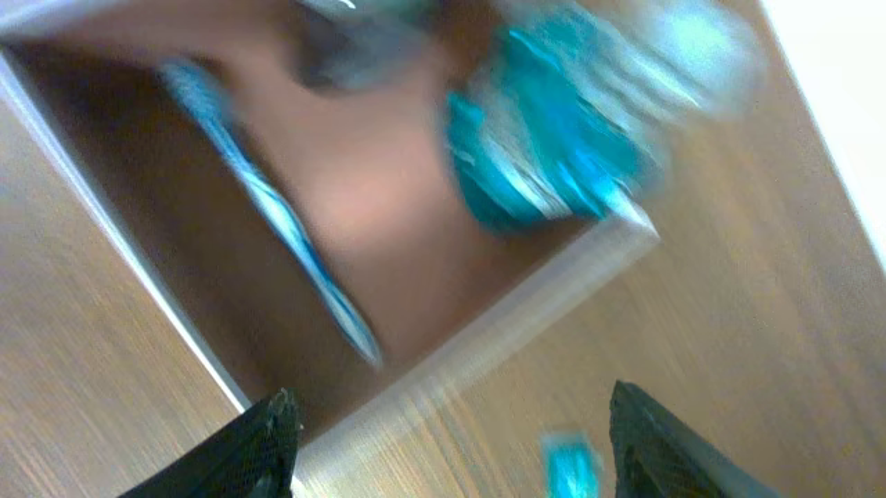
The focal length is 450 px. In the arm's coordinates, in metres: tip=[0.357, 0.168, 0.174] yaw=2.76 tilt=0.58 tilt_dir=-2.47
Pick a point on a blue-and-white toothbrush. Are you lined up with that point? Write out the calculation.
Blue-and-white toothbrush: pixel (198, 91)
Spot straight below the gripper: (346, 324)
Error right in the picture ≈ -0.084 m
Error up in the picture ≈ 0.130 m
Picture right, in the arm's axes = (cos(yaw), sin(yaw)) = (cos(2.76), sin(2.76)) = (-0.928, 0.372)
Picture up, in the arm's axes = (-sin(yaw), cos(yaw)) = (-0.372, -0.928)
Move = error right * picture right + error up * picture up = -0.084 * (-0.928, 0.372) + 0.130 * (-0.372, -0.928) = (0.030, -0.152) m
Target = tip + move = (0.357, 0.168) + (0.030, -0.152) = (0.387, 0.016) m
Distance to move = sqrt(0.030^2 + (-0.152)^2) = 0.155 m
Lined up (within 0.02 m)? 0.155 >= 0.02, so no
